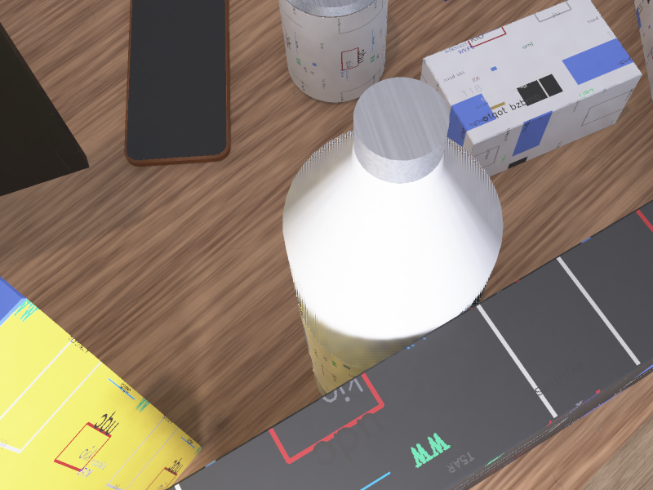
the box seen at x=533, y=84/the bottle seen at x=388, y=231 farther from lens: box
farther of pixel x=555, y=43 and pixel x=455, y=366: pixel x=555, y=43
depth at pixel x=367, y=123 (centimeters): 25.9
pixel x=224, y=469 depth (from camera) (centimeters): 31.1
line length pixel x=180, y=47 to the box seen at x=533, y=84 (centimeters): 26.8
